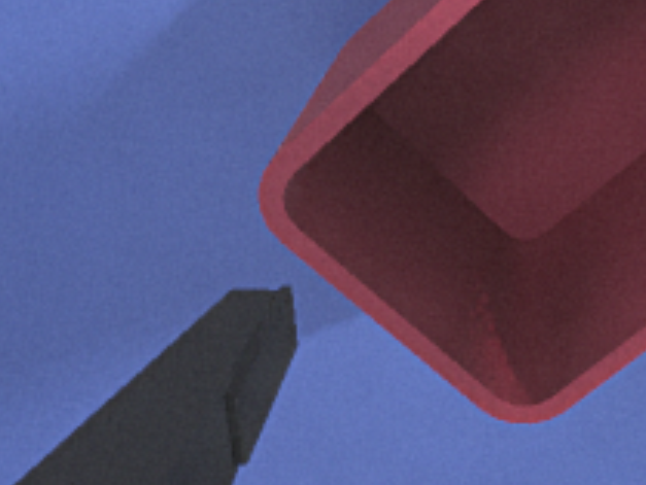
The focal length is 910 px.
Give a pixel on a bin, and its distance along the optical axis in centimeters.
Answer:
[548,149], 25.3 centimeters

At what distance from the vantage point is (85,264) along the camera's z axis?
0.305 meters

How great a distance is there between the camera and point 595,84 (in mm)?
240

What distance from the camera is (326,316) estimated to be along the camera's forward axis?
0.299m

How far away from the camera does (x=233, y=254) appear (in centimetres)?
29.4
